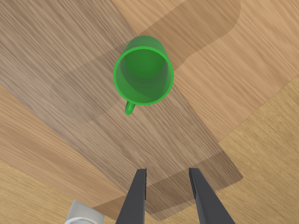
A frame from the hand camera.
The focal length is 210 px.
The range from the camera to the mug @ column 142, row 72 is 35cm.
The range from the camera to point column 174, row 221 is 146cm.
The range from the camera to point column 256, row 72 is 35cm.
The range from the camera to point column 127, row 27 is 32cm.
